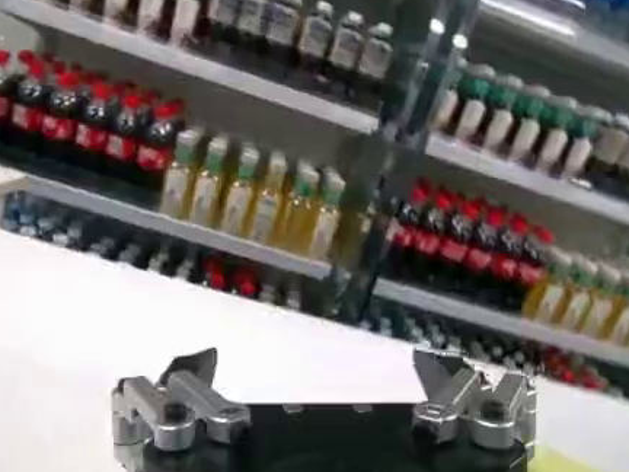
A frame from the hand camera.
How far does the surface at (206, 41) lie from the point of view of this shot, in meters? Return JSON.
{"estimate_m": 1.069}
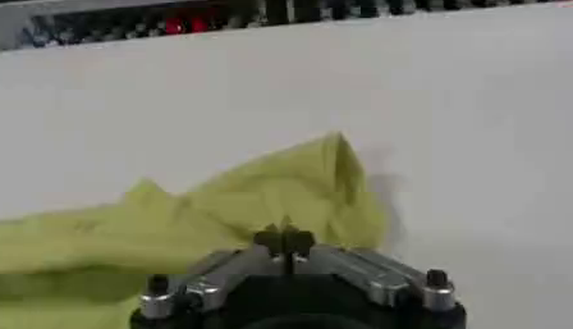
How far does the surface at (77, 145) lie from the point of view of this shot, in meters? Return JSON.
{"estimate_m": 0.391}
